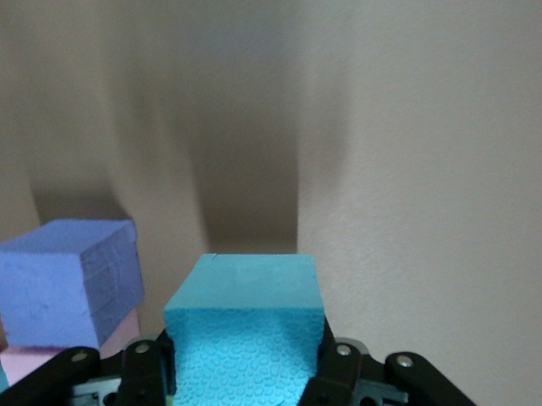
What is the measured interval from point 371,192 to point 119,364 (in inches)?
6.51

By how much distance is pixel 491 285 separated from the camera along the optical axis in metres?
0.223

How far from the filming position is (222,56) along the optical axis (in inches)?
7.70

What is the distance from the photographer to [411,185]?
0.208 metres

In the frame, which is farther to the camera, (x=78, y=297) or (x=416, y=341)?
(x=416, y=341)

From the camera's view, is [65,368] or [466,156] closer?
[65,368]

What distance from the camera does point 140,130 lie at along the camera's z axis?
8.36 inches

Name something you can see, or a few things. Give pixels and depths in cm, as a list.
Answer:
- sky-blue block [246,338]: 11.7 cm

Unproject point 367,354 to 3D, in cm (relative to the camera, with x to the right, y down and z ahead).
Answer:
(3.5, 5.5, 12.1)

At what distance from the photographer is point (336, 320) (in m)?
0.240

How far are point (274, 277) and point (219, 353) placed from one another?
1.52 inches

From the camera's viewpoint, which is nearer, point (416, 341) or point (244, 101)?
point (244, 101)

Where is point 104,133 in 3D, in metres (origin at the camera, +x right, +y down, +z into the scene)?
(-0.111, -0.048, 0.215)

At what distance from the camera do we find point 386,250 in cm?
22.2

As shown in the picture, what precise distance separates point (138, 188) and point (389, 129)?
6.63 inches

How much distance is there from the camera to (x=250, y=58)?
0.195m

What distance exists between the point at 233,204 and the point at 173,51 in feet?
0.332

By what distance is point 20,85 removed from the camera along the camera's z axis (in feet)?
0.690
